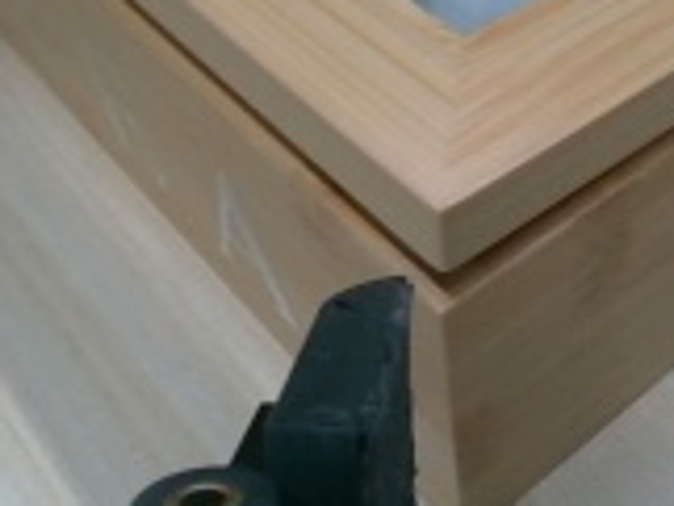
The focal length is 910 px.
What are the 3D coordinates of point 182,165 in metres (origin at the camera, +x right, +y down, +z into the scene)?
(-0.030, -0.018, 0.192)

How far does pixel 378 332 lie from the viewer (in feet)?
0.27

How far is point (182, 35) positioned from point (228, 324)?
85 millimetres

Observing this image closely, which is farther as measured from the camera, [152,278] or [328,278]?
[152,278]

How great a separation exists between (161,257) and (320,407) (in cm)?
16.5

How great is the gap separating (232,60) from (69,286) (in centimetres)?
11.4

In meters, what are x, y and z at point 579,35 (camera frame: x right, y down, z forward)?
(0.033, -0.029, 0.121)

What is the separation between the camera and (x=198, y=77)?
155mm

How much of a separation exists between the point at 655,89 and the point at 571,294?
3.5 centimetres

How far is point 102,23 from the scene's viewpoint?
0.598ft

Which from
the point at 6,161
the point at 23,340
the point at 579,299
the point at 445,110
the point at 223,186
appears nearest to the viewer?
the point at 445,110

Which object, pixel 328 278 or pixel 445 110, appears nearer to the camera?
pixel 445 110

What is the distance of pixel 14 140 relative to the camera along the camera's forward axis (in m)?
0.27

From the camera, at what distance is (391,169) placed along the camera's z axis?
0.11 m

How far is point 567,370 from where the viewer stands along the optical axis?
0.498 ft

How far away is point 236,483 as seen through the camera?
72 mm

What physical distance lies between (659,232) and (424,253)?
0.05m

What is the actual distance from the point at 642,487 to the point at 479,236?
90 mm

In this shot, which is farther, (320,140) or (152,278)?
(152,278)

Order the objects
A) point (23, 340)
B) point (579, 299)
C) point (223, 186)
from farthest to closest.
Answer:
point (23, 340) → point (223, 186) → point (579, 299)

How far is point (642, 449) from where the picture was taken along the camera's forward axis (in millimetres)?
177

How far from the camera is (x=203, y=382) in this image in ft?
0.67

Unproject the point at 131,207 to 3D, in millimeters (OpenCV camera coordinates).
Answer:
(-51, -12, 244)
